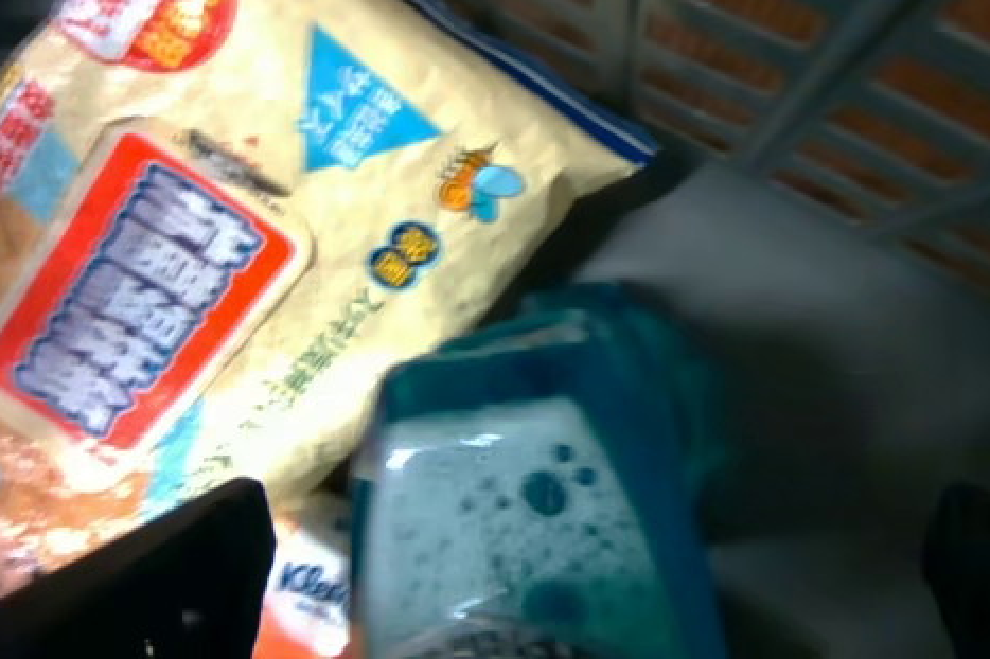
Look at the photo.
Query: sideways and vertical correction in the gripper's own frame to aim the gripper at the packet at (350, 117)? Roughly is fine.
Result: Left 52 millimetres; up 38 millimetres.
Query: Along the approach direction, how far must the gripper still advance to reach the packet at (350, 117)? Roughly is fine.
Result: Roughly 77 millimetres.
